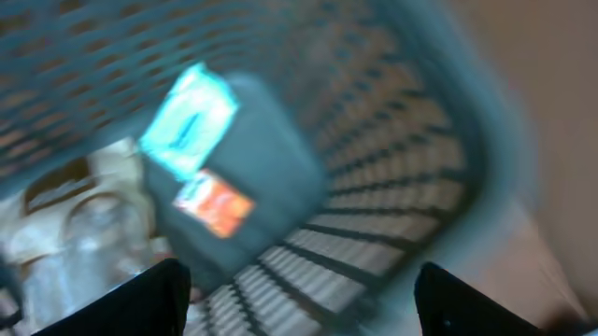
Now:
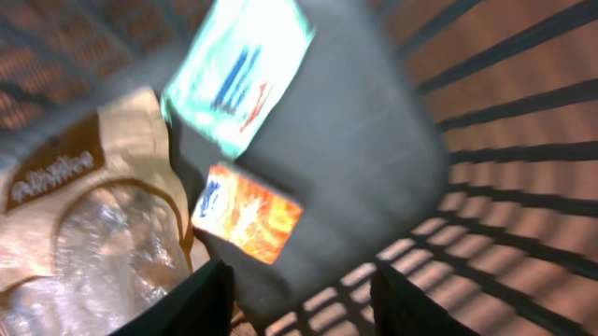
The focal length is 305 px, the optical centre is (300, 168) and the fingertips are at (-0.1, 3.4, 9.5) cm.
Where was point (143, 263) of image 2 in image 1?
[121, 248]
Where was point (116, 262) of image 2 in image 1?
[103, 246]
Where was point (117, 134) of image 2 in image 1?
[109, 165]
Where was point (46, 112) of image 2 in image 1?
[54, 153]
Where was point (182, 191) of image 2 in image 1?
[149, 204]
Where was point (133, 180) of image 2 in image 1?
[117, 194]
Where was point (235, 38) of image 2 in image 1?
[189, 107]
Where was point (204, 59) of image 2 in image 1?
[167, 119]
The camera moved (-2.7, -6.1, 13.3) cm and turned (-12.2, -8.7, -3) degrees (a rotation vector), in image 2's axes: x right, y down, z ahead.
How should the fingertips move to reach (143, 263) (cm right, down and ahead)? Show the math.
Same point in image 1: (121, 248)
Lens distortion: small
Corrected for the turn = (121, 248) rotated by (12.2, 8.7, 3) degrees = (181, 171)
Disparity in y = 171 - 263 = -92 px
Pixels from centre = 171 - 168 = 3 px
Depth = (focal length · move down - pixels from centre · move ahead) / disparity = (305 · (-6.1) - 3 · 13.3) / (-92) = (-1860.5 - 39.9) / (-92) = -1900.4 / (-92) = 20.7 cm
Right of the camera ≈ -10.8 cm
Down from the camera ≈ 6.5 cm
From the fingertips = (right, down, depth) - fingertips = (-10.8, 6.5, 20.7) - (-0.1, 3.4, 9.5) = (-10.7, 3.1, 11.2) cm
Between the fingers? no
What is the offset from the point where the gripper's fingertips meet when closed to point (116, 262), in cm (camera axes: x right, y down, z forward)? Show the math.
Same point in image 1: (103, 246)
Lens distortion: small
Corrected for the turn = (103, 246) rotated by (12.2, 8.7, 3) degrees = (166, 168)
Disparity in y = 168 - 262 = -94 px
Pixels from centre = 168 - 168 = 0 px
Depth = (focal length · move down - pixels from centre · move ahead) / disparity = (305 · (-6.1) - 0 · 13.3) / (-94) = (-1860.5 - 0) / (-94) = -1860.5 / (-94) = 19.8 cm
Right of the camera ≈ -12.1 cm
Down from the camera ≈ 6.2 cm
From the fingertips = (right, down, depth) - fingertips = (-12.1, 6.2, 19.8) - (-0.1, 3.4, 9.5) = (-12.0, 2.8, 10.3) cm
Between the fingers? no
